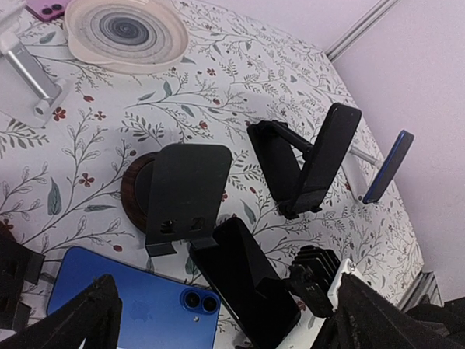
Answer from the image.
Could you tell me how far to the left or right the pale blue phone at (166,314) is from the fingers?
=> Left: 0.05 metres
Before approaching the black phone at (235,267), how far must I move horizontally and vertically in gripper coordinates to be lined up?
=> Right: 0.01 metres, down: 0.12 metres
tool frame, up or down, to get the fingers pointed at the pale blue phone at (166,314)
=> Down
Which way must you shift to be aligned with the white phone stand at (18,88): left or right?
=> Left
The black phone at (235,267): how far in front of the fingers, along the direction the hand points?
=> 0.12 metres
